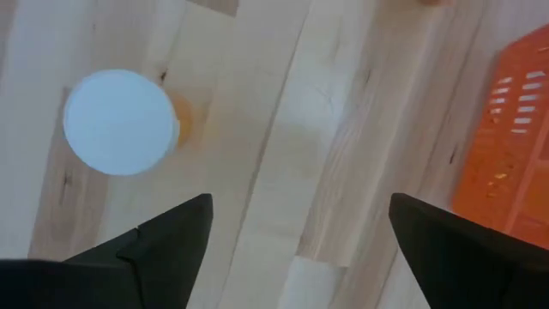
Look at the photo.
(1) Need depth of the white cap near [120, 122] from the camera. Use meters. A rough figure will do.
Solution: about 0.12 meters
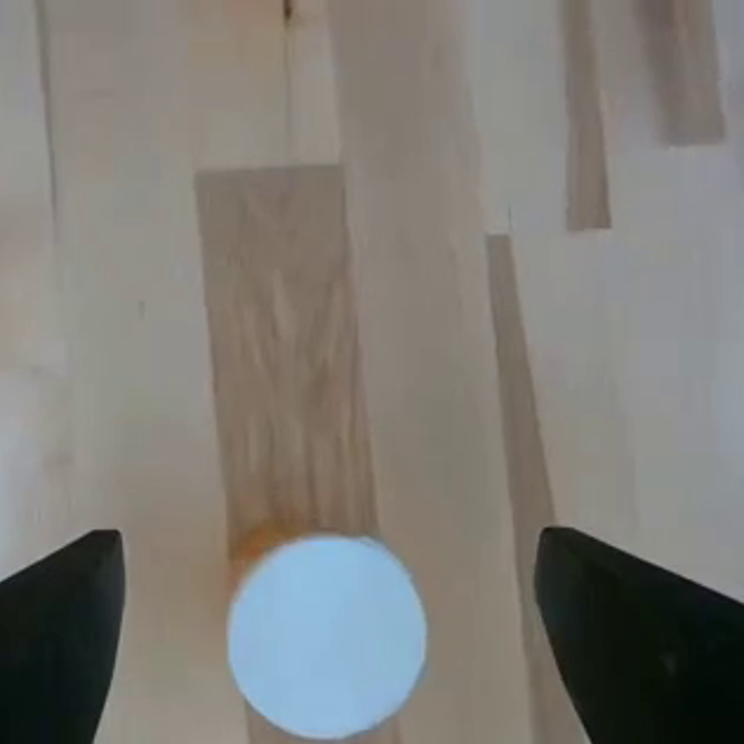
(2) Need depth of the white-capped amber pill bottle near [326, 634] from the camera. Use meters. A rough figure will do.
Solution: about 0.17 meters
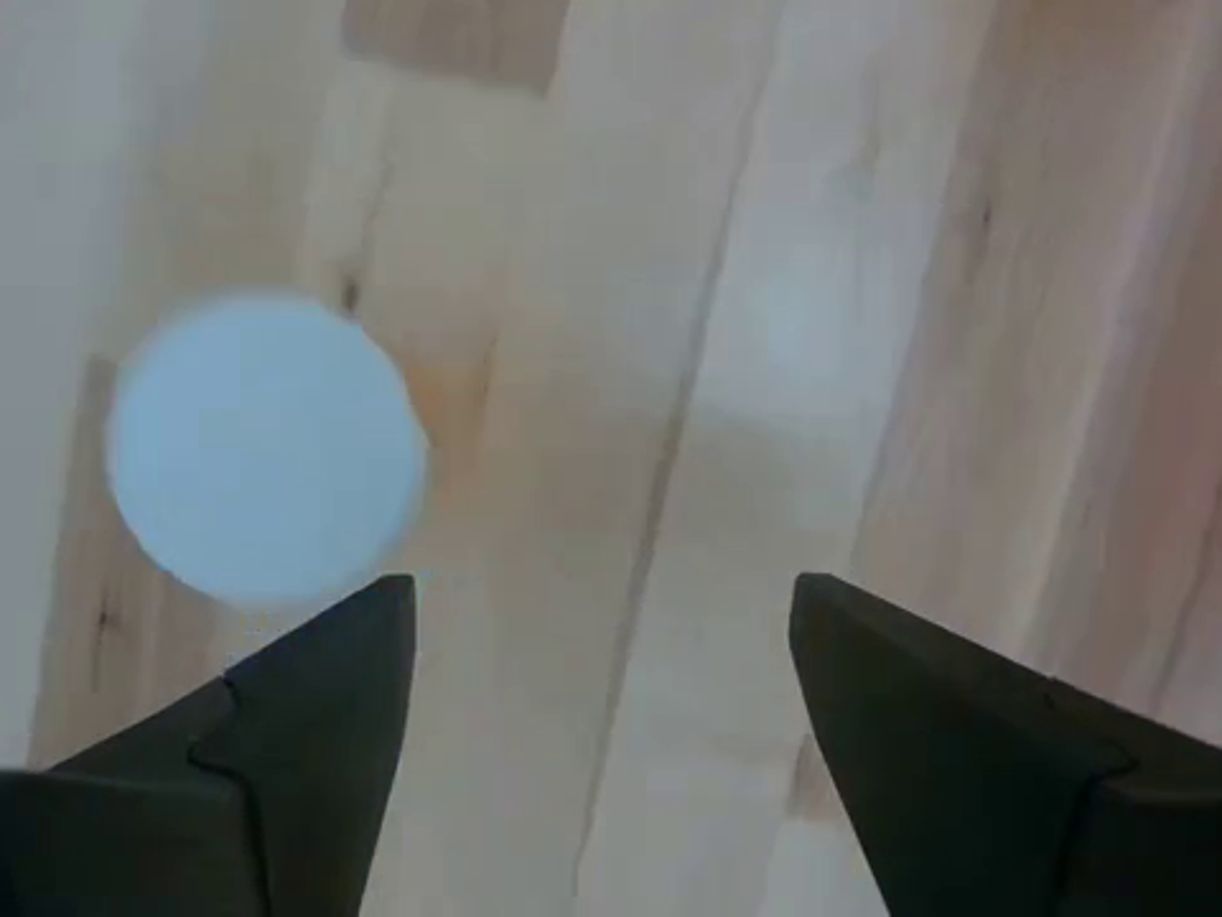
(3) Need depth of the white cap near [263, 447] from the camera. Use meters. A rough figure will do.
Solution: about 0.12 meters
